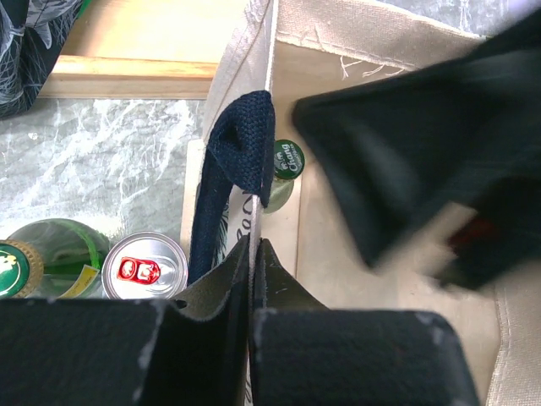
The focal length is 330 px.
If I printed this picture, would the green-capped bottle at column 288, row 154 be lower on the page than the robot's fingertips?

No.

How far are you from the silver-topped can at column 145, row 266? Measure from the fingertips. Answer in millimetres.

I'd put it at 95 mm.

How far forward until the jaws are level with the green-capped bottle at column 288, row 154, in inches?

3.1 in or so.

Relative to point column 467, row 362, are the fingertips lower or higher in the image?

The fingertips are higher in the image.

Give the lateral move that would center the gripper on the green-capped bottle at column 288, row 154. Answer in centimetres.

About 1.7 cm right.

